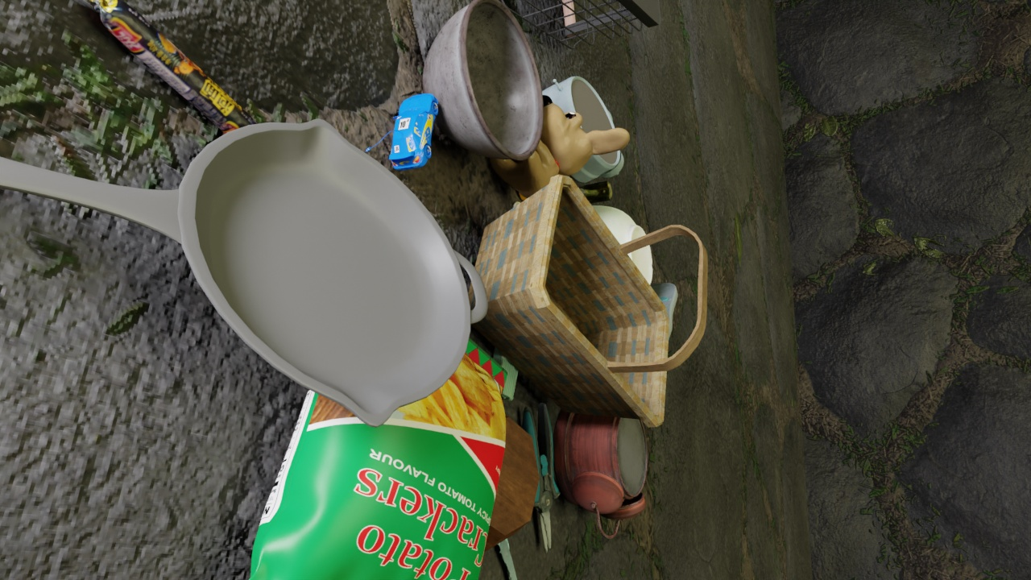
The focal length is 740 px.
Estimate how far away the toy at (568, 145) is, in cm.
76.9
